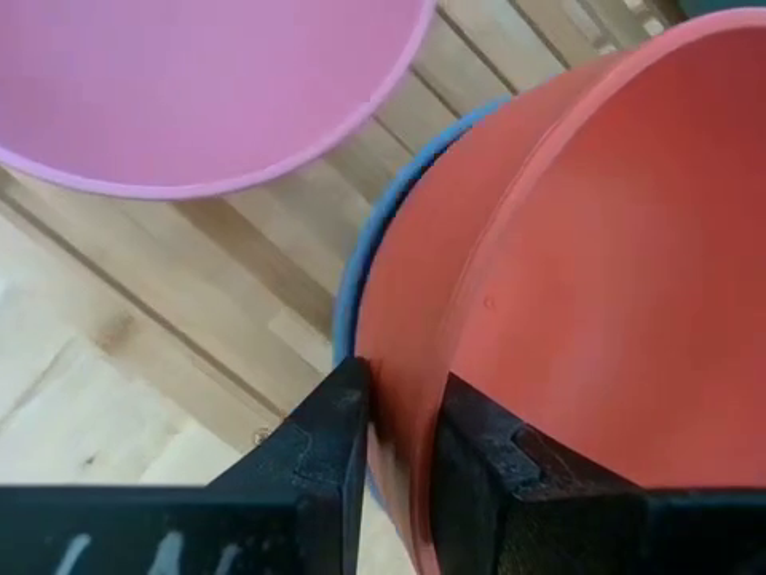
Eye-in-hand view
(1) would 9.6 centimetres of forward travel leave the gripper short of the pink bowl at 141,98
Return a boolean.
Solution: false
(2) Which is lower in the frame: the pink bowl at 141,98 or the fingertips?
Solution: the fingertips
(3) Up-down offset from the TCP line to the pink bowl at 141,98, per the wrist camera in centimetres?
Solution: 5.8 centimetres up
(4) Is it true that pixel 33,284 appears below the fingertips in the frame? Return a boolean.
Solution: false
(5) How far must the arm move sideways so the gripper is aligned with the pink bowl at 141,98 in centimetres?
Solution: 7.4 centimetres left
